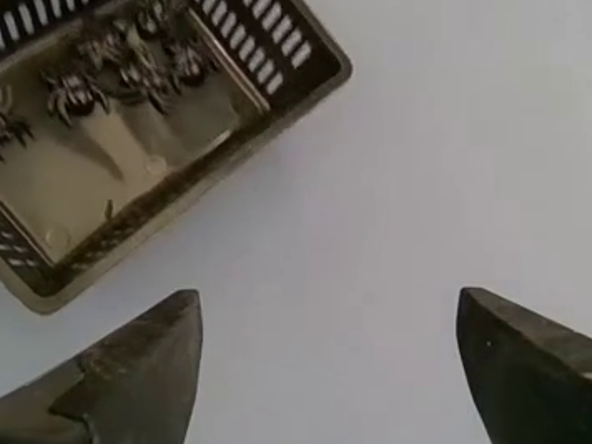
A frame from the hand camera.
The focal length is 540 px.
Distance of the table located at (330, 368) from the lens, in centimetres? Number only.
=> 25.6
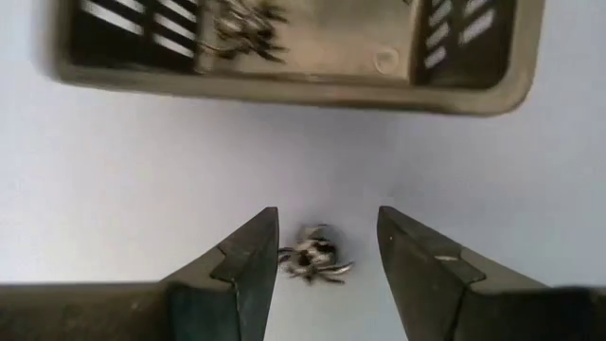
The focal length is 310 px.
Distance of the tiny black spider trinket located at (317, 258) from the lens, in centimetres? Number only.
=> 12.2
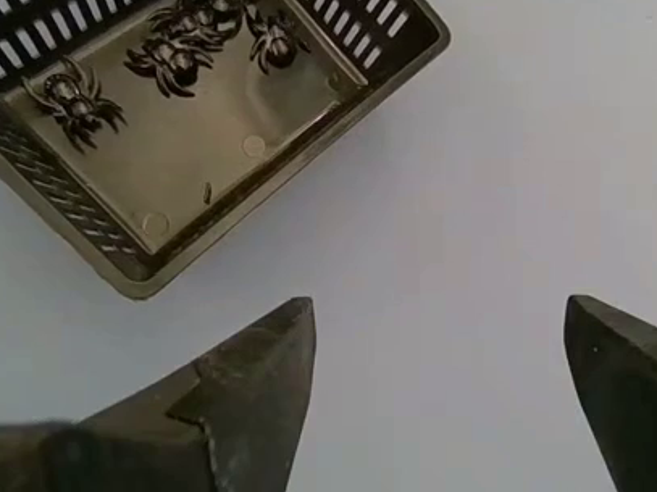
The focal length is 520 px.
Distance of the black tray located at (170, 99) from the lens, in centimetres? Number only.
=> 22.9
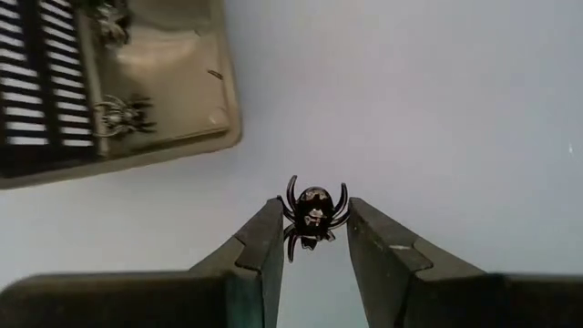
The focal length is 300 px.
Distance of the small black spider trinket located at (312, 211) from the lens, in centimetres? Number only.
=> 10.8
